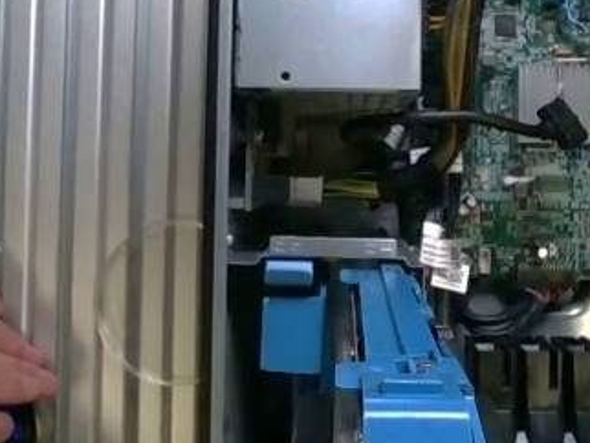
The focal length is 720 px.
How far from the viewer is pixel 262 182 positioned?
0.272 metres

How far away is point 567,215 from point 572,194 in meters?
0.011

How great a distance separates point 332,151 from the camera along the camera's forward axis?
1.254 ft

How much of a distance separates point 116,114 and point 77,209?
6.0cm

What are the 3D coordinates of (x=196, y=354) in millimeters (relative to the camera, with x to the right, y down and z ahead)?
(-55, 75, 428)

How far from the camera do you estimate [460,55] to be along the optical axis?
0.991 ft

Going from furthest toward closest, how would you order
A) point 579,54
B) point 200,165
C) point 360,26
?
point 200,165 → point 579,54 → point 360,26

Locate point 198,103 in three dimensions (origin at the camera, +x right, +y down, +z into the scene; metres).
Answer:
(-0.055, -0.069, 0.418)

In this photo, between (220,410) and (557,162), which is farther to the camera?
(557,162)

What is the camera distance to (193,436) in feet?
1.417

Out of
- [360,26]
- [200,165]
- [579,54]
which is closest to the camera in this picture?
[360,26]

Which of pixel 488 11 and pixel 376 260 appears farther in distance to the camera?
pixel 488 11

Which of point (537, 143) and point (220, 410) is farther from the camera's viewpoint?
point (537, 143)

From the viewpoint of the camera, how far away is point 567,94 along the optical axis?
370 mm

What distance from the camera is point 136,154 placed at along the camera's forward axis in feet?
1.389

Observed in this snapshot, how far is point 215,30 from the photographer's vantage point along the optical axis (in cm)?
23.9

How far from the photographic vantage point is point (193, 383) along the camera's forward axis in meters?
0.430

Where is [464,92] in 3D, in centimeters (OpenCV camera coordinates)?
(7.4, -5.6, 30.6)

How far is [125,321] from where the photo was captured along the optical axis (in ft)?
1.413

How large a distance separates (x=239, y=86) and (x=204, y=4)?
0.190 metres

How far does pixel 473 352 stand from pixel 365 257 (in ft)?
0.336

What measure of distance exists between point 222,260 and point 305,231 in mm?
60

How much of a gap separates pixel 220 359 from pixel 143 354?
0.647 ft
